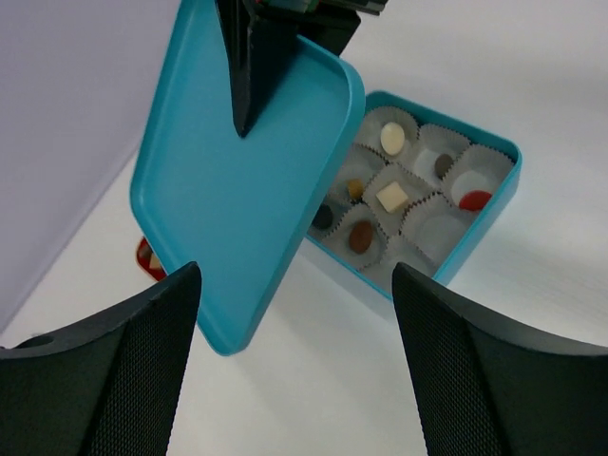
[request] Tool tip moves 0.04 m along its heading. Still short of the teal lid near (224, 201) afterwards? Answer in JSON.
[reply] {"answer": true}
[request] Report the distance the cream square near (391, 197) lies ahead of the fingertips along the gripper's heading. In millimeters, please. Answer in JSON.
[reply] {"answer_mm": 207}
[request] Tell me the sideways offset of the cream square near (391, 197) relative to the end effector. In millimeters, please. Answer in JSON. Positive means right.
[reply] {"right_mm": 100}
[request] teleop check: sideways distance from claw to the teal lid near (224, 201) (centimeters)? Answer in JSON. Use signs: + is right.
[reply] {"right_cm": -4.8}
